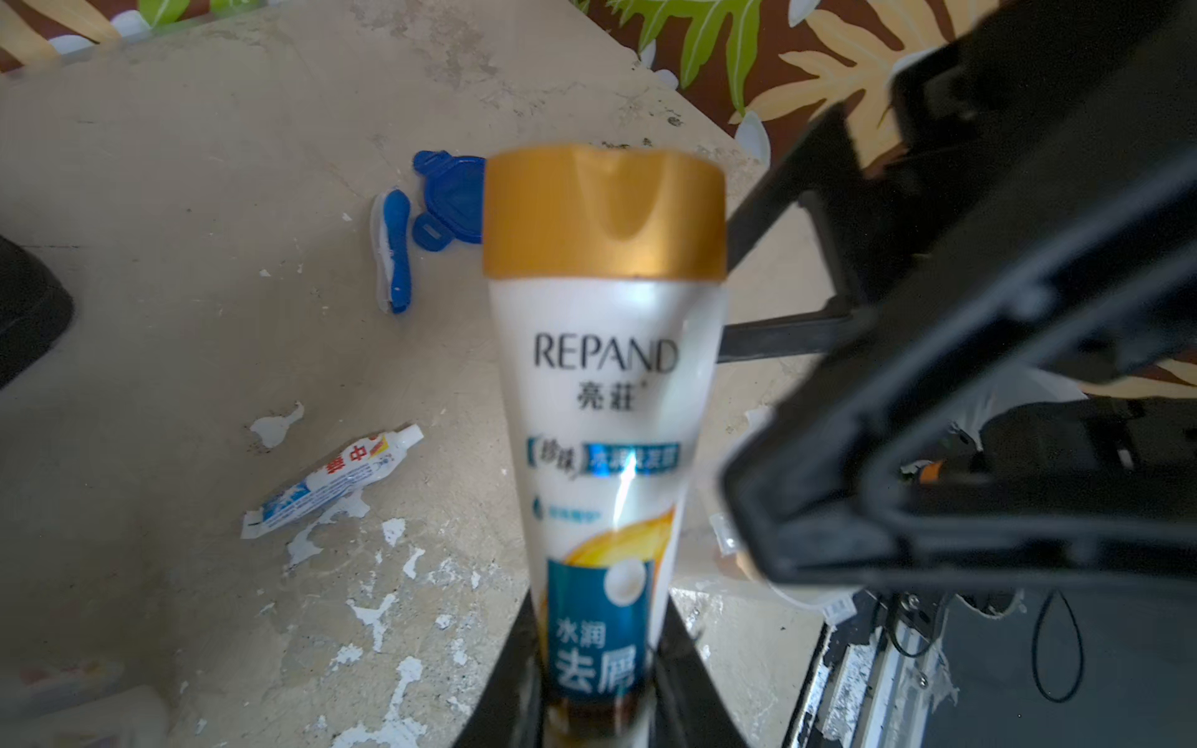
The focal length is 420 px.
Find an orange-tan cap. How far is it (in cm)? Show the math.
Pixel: (588, 211)
Endpoints: (604, 277), (606, 150)
Apparent size = √((606 − 604)² + (277 − 150)²) = 127 px
Physical size ≈ 1.7 cm
Distance = focal length × physical size ÷ apparent size = 420 × 1.7 ÷ 127 = 5.6 cm
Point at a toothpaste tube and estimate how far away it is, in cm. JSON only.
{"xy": [368, 460], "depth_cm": 26.6}
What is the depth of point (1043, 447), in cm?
27.7
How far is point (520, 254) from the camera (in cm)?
6.2
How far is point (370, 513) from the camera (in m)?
0.264
